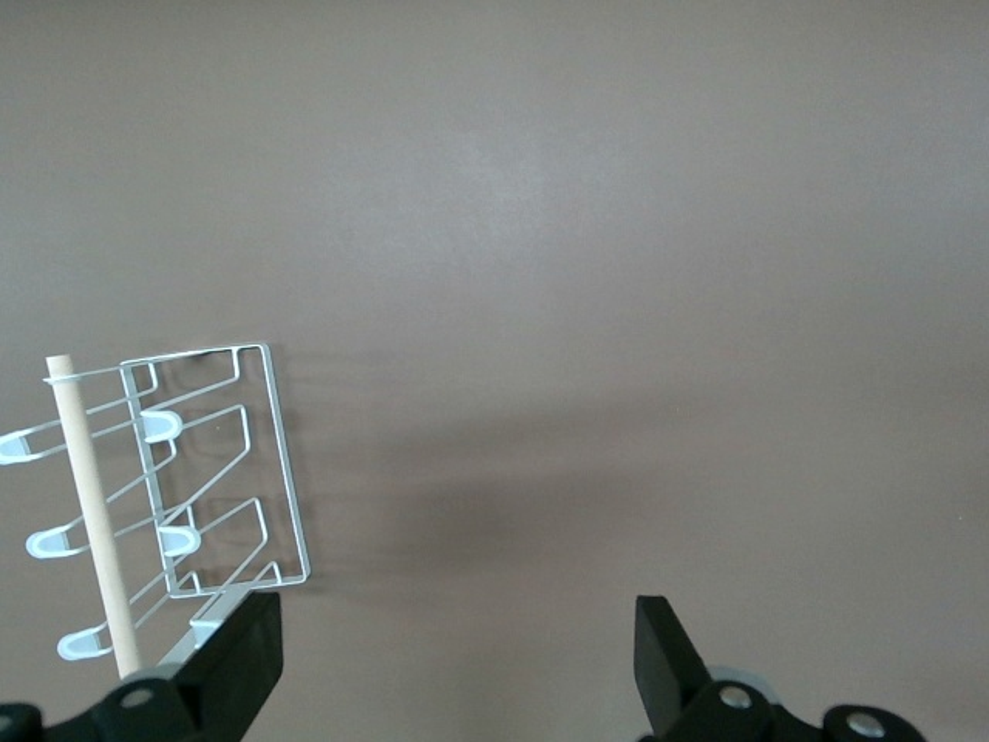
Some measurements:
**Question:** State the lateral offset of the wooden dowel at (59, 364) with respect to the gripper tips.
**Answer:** 10 inches left

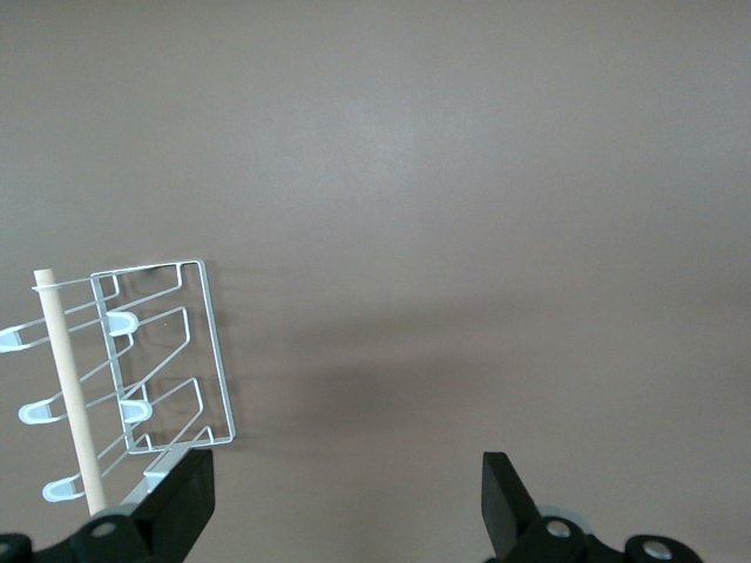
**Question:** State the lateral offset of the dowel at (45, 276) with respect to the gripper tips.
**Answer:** 10 inches left

